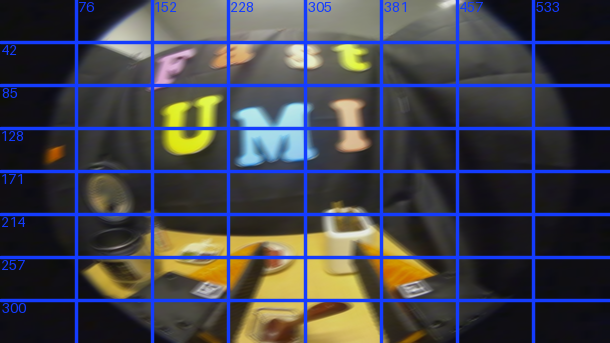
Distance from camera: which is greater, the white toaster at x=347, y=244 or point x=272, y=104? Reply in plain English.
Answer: From the camera's viewpoint, the farther of the white toaster at x=347, y=244 and point x=272, y=104 is point x=272, y=104.
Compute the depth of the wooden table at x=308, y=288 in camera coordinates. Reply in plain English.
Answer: The estimated depth of the wooden table at x=308, y=288 from the camera is 0.351 m.
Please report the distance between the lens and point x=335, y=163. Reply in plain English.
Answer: Point x=335, y=163 has a depth from the camera of 0.903 m.
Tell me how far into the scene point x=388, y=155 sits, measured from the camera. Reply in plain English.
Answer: The range from the camera to point x=388, y=155 is 0.937 m.
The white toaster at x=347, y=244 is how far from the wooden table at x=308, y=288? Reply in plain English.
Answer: The 3D distance between the wooden table at x=308, y=288 and the white toaster at x=347, y=244 comes to 0.169 m.
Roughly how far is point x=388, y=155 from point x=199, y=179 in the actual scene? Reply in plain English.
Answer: The 3D distance between point x=388, y=155 and point x=199, y=179 comes to 1.029 m.
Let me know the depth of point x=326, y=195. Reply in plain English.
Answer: In camera coordinates, point x=326, y=195 has a depth of 0.894 m.
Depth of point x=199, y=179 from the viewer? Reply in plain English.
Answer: The z-distance from the camera to point x=199, y=179 is 0.781 m.
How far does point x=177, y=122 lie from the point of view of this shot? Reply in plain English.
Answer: Looking through the camera, point x=177, y=122 is about 0.732 m away.
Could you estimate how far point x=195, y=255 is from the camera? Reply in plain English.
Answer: The camera sees point x=195, y=255 at a depth of 0.468 m.
